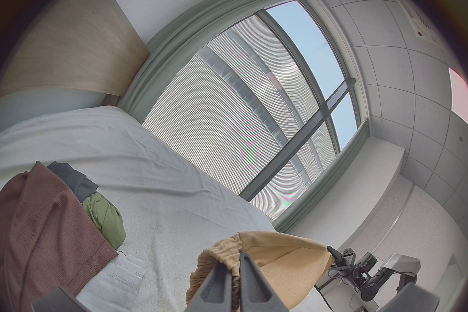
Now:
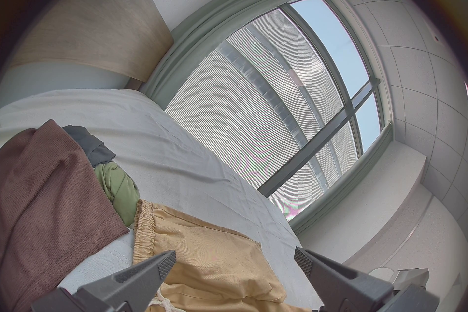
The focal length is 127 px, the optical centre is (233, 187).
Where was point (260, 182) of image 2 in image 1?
[244, 183]
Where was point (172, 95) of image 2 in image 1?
[150, 106]
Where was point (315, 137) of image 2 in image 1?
[295, 136]
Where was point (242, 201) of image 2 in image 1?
[223, 208]
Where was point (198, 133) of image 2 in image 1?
[178, 141]
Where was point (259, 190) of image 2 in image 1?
[241, 194]
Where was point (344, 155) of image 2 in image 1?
[324, 152]
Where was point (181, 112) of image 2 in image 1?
[160, 122]
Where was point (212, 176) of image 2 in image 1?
[192, 187]
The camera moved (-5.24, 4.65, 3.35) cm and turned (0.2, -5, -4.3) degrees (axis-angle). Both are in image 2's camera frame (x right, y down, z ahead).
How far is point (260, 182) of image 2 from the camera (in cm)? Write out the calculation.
In image 1: (244, 183)
Lens distortion: small
Corrected for the turn = (244, 183) rotated by (-0.2, 5, 4.3) degrees = (256, 185)
Shift in x = 256 - 260 = -4 px, too small to triangulate
Depth by eye ≈ 152.1 cm
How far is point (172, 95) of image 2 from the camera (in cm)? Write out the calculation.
In image 1: (150, 106)
Lens distortion: too large to triangulate
Depth by eye ≈ 79.2 cm
